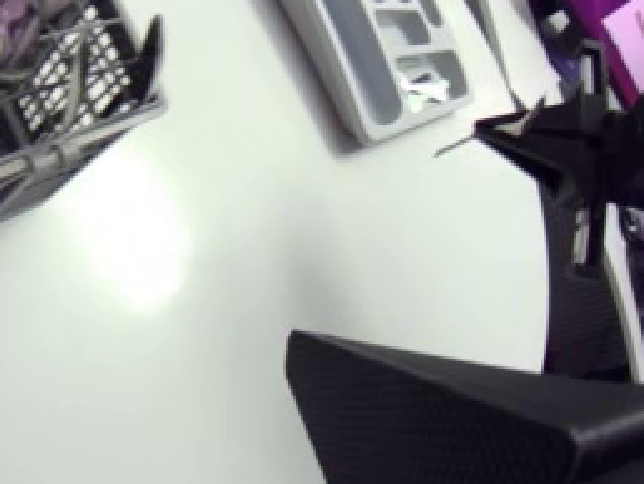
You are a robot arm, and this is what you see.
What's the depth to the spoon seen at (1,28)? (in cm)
14.6 cm.
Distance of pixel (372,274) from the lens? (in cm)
47.9 cm.
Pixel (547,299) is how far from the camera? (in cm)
79.7 cm.
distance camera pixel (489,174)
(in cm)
73.4 cm.
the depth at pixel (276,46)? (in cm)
46.9 cm.
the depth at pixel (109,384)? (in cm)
28.4 cm.
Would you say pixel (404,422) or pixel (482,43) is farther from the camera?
Pixel (482,43).
